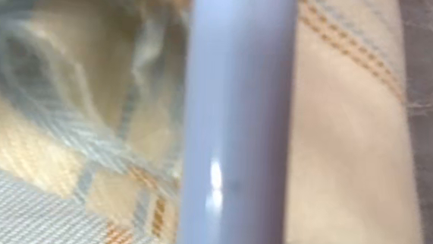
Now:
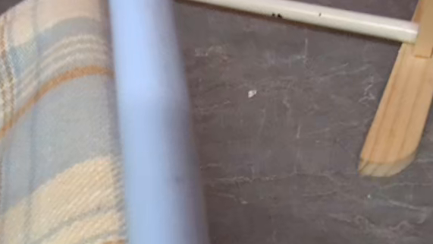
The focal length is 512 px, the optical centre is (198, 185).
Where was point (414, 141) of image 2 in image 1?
out of view
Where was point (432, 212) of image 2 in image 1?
out of view
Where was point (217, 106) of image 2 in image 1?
out of view
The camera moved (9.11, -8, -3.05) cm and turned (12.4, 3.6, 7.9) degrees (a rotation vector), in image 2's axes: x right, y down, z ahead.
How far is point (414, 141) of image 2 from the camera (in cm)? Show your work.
Match in image 1: out of view, so can't triangulate
Estimated depth ~ 30.7 cm
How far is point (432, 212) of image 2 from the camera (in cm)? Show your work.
Match in image 1: out of view, so can't triangulate
Estimated depth ~ 28.9 cm
